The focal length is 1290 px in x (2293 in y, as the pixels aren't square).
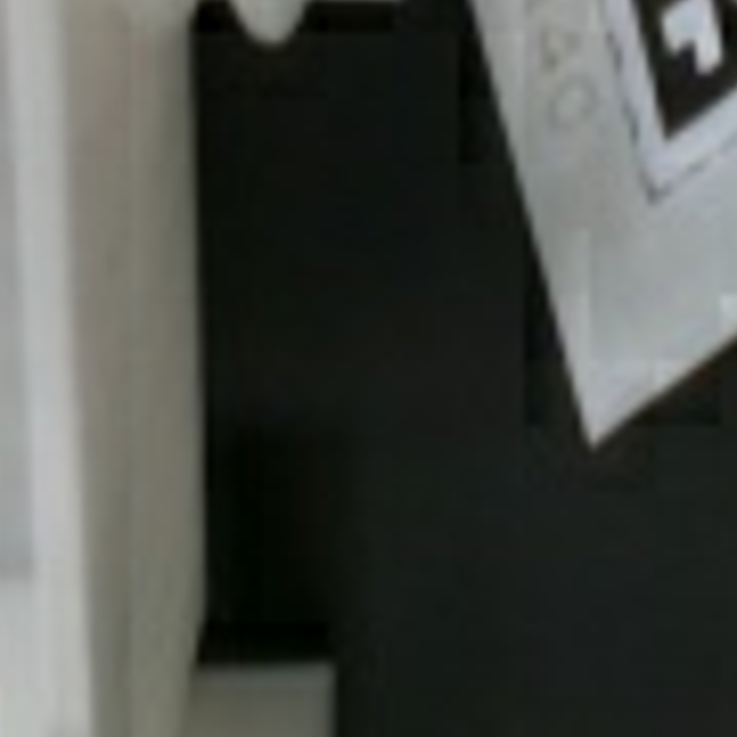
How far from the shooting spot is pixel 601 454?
0.154 m

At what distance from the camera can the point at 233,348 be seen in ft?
0.505

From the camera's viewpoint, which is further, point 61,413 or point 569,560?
point 569,560

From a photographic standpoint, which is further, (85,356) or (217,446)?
(217,446)

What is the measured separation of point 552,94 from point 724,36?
0.018 m

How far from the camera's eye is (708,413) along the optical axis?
151 millimetres

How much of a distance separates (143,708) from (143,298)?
0.023 meters

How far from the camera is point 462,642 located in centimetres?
16.0

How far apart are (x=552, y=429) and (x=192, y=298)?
0.043m

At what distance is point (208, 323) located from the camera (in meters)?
0.153

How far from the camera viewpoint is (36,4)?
0.328 ft

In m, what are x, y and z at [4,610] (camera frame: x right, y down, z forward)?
(-0.041, 0.015, 0.158)

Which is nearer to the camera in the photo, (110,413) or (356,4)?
(110,413)

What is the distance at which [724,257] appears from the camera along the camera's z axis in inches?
5.28

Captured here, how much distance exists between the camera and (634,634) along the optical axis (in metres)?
0.158

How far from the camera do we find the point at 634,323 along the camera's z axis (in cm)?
13.6

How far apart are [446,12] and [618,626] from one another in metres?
0.048

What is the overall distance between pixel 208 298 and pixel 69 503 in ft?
0.151

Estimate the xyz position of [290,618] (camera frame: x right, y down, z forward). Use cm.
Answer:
(-0.9, 1.7, 16.1)

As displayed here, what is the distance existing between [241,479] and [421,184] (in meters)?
0.030

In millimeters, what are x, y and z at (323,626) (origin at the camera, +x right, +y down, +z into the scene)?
(-5, 17, 161)
